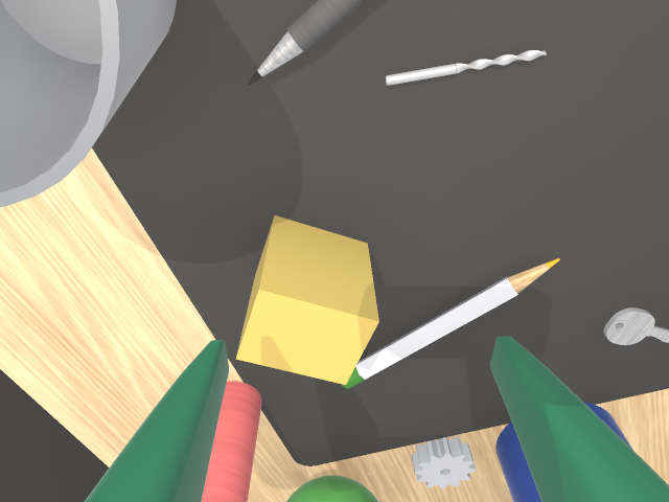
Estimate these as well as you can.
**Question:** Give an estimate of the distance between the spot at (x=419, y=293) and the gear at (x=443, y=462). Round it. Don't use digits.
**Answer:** Thirteen centimetres

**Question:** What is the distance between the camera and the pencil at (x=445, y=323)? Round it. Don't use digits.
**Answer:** Twenty-two centimetres

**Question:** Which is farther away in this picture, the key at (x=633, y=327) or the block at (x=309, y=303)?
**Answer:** The key

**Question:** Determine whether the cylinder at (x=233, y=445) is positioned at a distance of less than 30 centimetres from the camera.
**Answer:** Yes

